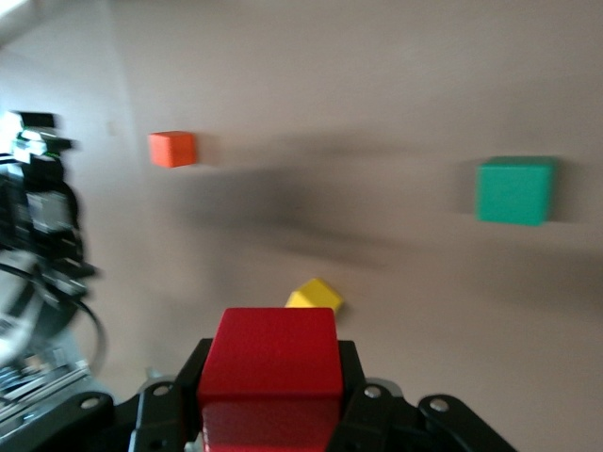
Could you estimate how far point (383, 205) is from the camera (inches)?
I'd estimate 16.5 in.

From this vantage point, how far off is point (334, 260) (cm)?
Depth: 48.8 cm.

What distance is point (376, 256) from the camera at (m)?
It's 0.446 m away.

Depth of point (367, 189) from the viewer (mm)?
The camera is 427 mm from point (367, 189).

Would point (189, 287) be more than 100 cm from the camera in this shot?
no

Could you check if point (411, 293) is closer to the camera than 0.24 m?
no

